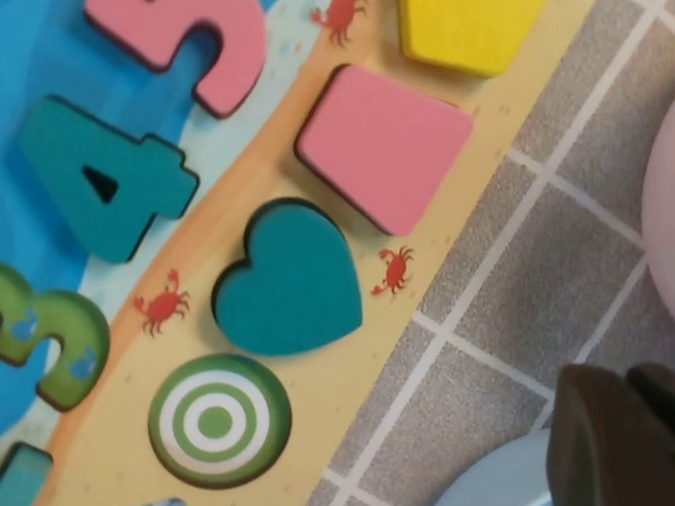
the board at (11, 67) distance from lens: 6 in.
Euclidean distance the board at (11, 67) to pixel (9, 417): 3 in.
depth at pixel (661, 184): 7 in.
